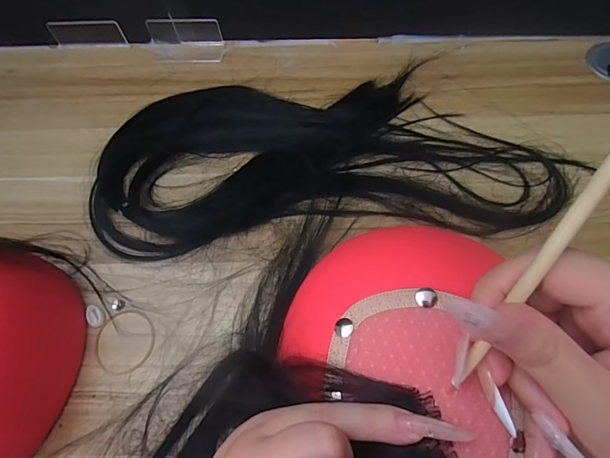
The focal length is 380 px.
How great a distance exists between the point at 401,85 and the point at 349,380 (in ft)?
1.068

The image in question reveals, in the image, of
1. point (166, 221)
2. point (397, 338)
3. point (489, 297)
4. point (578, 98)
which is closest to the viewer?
point (489, 297)

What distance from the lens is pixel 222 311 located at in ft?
0.997

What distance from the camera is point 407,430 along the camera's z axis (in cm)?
15.1

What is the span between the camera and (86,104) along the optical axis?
41.5 centimetres

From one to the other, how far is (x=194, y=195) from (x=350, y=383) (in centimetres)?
23.7

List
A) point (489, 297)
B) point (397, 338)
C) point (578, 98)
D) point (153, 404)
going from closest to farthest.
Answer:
1. point (489, 297)
2. point (397, 338)
3. point (153, 404)
4. point (578, 98)

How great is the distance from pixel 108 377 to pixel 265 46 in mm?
367

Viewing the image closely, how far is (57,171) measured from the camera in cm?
37.1

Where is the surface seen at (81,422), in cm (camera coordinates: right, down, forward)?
(-15.9, 13.7, 27.4)

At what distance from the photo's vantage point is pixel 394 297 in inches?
7.12

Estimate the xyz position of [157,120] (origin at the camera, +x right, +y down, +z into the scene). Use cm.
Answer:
(-15.1, -11.1, 39.4)

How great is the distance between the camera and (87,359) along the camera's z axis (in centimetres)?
29.4

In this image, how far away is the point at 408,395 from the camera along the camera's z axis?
162mm

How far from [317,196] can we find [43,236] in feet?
0.813

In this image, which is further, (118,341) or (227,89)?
(227,89)

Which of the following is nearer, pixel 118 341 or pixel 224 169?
pixel 118 341

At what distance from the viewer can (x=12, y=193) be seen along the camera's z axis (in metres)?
0.364

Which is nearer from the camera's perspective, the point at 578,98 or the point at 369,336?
the point at 369,336

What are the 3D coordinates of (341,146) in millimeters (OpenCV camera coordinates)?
(35, -78, 364)

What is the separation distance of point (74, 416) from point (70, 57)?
0.386 meters

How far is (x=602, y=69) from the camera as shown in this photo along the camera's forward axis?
15.72 inches

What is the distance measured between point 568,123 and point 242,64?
0.338m
